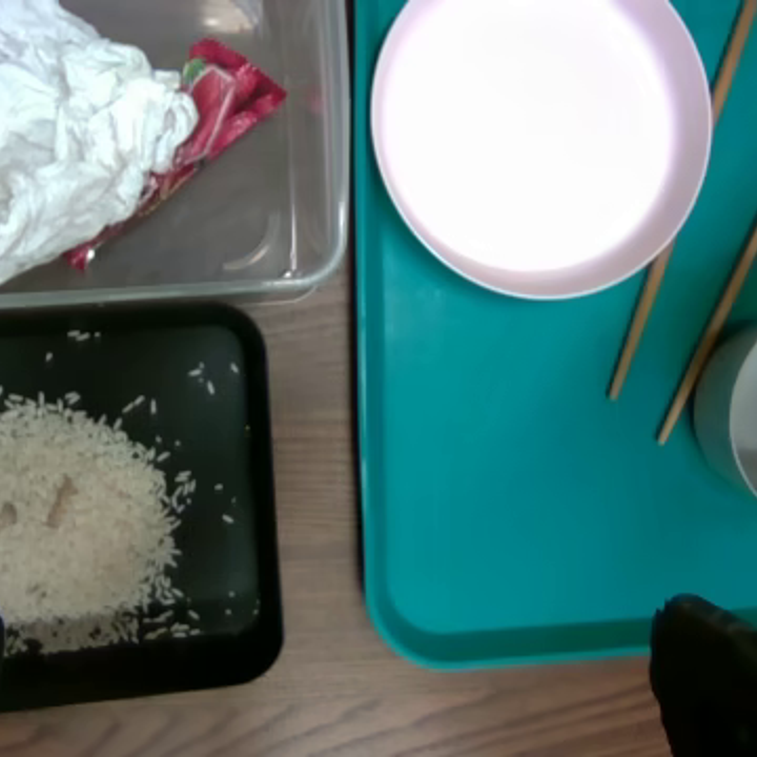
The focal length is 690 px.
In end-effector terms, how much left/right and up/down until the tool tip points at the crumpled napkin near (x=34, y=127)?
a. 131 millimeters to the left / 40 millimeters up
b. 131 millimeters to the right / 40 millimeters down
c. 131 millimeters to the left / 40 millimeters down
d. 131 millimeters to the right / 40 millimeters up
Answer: a.
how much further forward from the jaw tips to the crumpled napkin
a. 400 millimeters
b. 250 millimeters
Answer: b.
